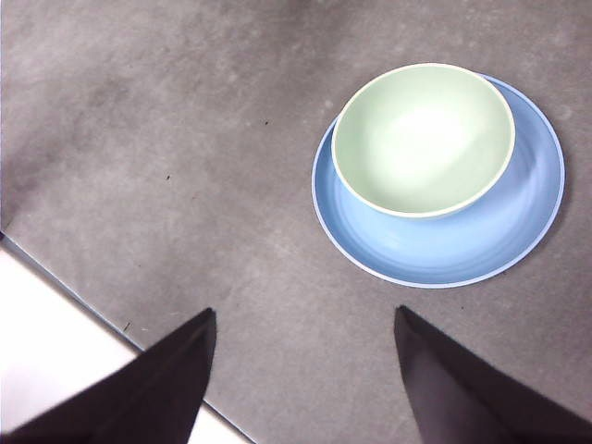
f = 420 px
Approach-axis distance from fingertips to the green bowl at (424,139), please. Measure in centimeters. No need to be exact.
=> The green bowl at (424,139): 29 cm.
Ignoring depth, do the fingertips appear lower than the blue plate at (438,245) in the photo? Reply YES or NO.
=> YES.
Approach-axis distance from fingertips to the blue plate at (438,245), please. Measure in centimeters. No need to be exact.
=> The blue plate at (438,245): 21 cm.
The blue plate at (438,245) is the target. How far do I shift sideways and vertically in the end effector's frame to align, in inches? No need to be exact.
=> It's 4 in to the right and 3 in down in the gripper's frame.
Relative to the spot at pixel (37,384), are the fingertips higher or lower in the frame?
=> The fingertips are higher in the frame.
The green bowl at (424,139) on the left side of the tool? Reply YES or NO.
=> NO.
